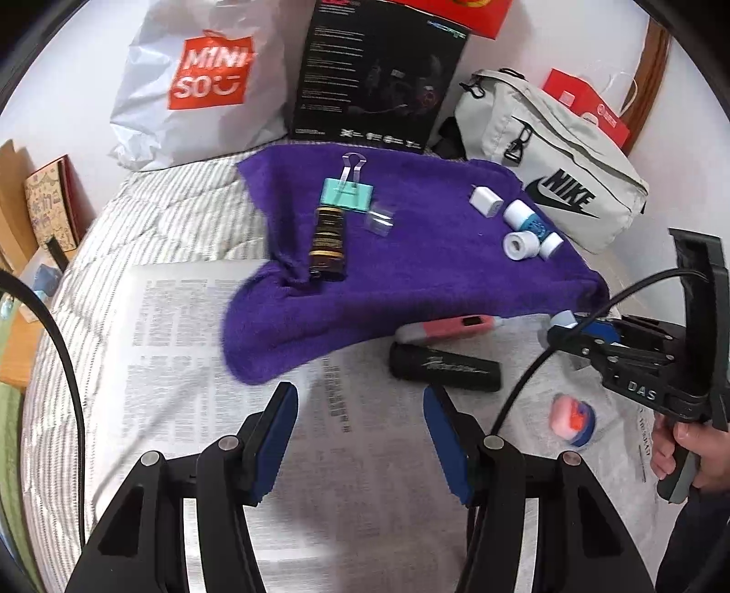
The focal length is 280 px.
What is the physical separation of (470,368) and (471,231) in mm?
166

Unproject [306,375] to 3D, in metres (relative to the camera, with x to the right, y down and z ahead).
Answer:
(-0.031, 0.033, 0.154)

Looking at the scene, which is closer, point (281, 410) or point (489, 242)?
point (281, 410)

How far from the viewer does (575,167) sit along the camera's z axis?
11.20 inches

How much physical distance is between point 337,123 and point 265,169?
18.9 cm

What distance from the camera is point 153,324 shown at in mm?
145

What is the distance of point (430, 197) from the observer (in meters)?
0.292

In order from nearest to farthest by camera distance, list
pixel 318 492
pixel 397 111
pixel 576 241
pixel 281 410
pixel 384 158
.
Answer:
pixel 281 410 < pixel 318 492 < pixel 384 158 < pixel 397 111 < pixel 576 241

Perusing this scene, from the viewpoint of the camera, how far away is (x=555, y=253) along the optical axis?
277 mm

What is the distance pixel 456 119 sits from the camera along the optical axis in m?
0.363

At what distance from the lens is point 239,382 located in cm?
14.2

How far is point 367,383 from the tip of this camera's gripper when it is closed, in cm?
2.9

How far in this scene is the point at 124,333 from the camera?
135 mm

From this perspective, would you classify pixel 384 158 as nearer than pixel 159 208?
No

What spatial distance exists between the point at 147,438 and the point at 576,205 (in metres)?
0.550

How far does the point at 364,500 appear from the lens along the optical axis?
0.118 metres

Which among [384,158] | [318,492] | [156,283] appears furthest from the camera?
[384,158]

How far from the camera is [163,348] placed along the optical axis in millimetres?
139

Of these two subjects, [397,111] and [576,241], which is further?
[576,241]

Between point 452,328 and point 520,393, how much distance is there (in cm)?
7.4

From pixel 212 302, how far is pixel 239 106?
228mm

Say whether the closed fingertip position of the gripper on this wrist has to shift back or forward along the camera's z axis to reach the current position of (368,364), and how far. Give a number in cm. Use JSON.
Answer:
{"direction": "forward", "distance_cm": 3.6}

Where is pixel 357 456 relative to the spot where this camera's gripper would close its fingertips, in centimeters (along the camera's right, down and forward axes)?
(-0.2, 3.7, 0.2)

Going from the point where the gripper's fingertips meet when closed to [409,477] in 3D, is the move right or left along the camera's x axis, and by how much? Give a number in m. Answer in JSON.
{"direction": "right", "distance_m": 0.026}

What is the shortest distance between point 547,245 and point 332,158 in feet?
0.836

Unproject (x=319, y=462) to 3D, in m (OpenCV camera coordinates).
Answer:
(-0.021, 0.074, 0.127)

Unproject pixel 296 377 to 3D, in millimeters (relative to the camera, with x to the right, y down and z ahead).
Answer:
(-36, 34, 153)
